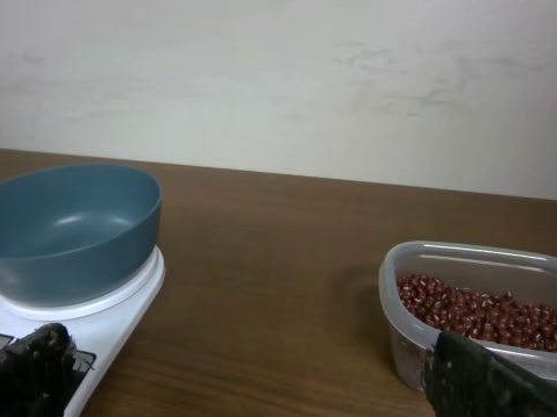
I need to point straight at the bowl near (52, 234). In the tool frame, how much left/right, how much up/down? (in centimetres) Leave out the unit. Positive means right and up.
[-20.9, -11.3]
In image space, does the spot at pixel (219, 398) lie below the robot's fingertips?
yes
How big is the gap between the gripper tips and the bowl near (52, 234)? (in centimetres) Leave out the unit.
35.7
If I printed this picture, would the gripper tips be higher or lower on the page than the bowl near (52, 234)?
lower
